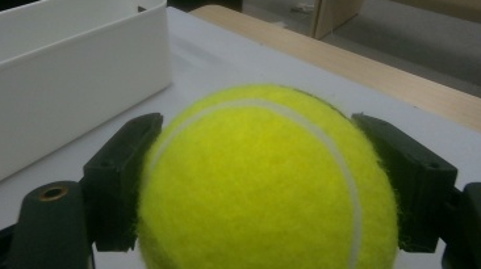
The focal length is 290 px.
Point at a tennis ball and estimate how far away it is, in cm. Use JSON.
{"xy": [267, 196], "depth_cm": 5.2}
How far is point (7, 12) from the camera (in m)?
0.252
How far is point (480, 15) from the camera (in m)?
1.197
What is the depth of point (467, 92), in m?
1.408
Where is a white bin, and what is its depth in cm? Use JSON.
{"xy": [61, 61], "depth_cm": 21.7}
